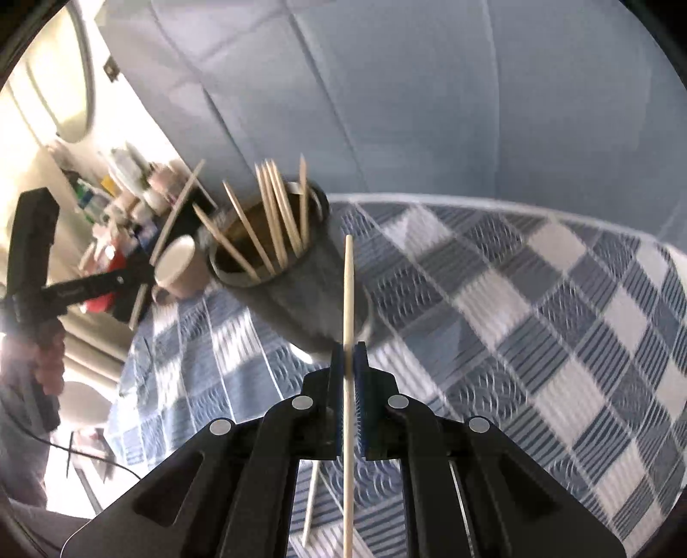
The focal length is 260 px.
### What's farther from the viewpoint: the wooden chopstick near [348, 301] or the spot at pixel [131, 184]?
the spot at pixel [131, 184]

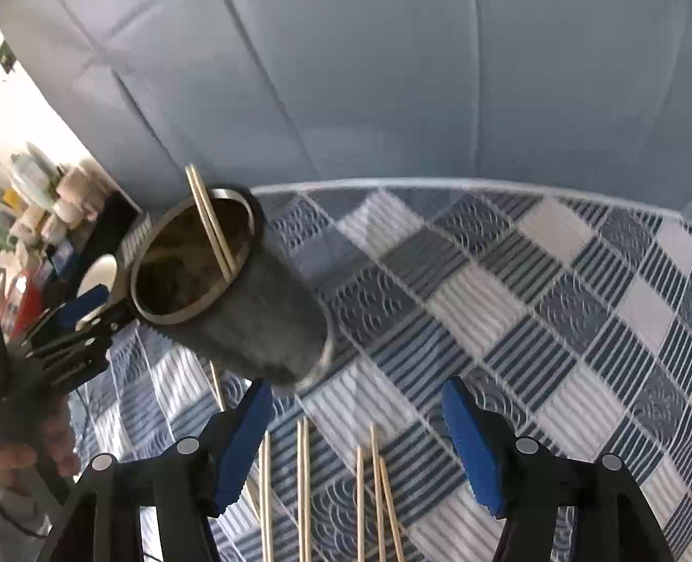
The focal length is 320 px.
### What's farther from the viewpoint: the grey-blue padded backdrop near [406, 74] or the dark metal utensil cup near [251, 316]?
the grey-blue padded backdrop

